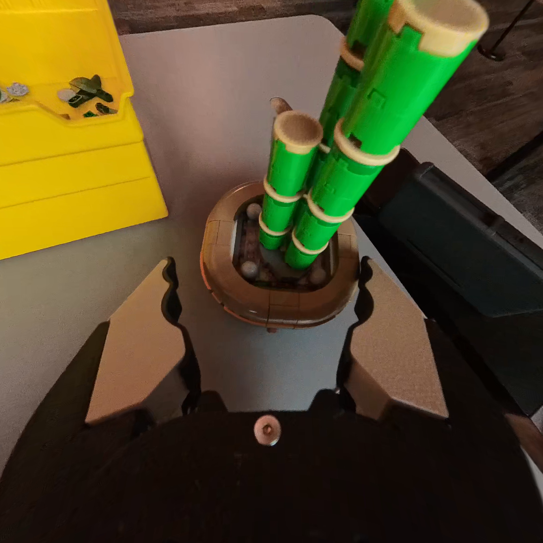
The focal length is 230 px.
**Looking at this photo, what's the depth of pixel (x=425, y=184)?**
6.4 in from the camera.

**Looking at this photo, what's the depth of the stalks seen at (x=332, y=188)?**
2.9 in from the camera.

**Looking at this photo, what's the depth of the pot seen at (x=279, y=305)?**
4.7 in from the camera.

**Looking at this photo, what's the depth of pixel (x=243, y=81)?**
10.6 in from the camera.

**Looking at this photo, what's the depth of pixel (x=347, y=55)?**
2.4 in from the camera.

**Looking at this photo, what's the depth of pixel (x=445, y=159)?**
10.3 in from the camera.

